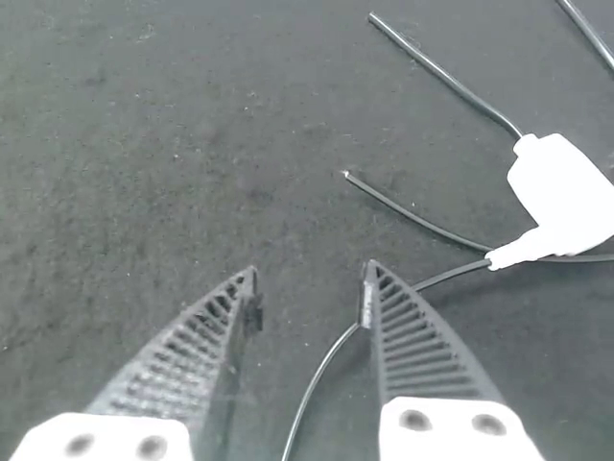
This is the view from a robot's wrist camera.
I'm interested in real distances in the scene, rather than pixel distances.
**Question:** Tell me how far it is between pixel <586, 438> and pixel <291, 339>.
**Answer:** approximately 11.6 centimeters

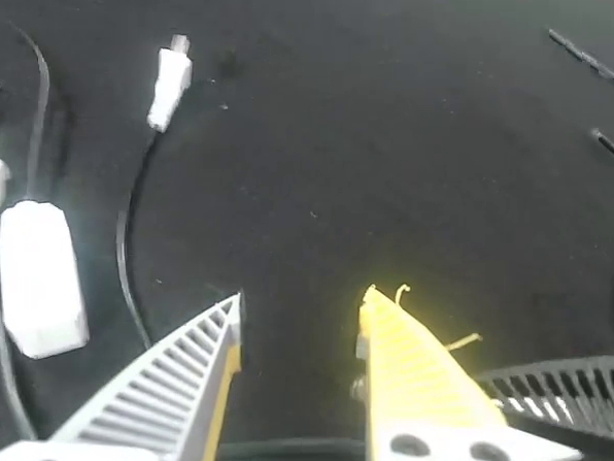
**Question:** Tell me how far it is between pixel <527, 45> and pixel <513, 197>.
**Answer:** approximately 15.9 centimeters

